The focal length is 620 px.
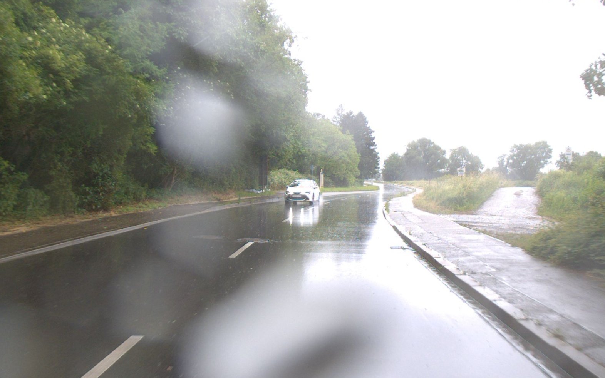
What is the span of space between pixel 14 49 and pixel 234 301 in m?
9.28

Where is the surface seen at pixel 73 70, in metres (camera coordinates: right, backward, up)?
(-6.32, -17.39, 3.13)

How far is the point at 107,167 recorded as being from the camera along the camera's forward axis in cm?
2206

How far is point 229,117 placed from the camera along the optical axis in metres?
33.5

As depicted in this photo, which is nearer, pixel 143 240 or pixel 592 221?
pixel 592 221

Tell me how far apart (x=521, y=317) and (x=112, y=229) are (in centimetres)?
1264

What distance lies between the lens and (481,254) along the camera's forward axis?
1146 centimetres

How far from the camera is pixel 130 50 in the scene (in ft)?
63.7

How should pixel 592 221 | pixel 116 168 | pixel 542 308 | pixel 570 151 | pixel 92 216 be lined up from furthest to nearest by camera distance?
1. pixel 570 151
2. pixel 116 168
3. pixel 92 216
4. pixel 592 221
5. pixel 542 308

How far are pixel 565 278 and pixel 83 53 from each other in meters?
15.2

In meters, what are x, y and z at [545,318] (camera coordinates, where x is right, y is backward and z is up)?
(2.45, -6.22, -1.25)

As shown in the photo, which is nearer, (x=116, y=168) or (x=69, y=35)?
(x=69, y=35)

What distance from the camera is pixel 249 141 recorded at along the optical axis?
40305mm

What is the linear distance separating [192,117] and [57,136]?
30.4 ft

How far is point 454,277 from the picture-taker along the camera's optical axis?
9661 mm

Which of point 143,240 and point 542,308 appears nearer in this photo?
point 542,308

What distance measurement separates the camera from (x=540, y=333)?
5.92m

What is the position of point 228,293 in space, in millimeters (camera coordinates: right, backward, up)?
(-960, -8129, -1295)

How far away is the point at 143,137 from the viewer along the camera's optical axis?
25611 millimetres

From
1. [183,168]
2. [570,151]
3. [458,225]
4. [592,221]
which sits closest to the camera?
[592,221]

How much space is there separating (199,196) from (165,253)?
509 cm

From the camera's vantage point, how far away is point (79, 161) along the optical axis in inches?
849

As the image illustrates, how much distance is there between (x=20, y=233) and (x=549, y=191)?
912 inches
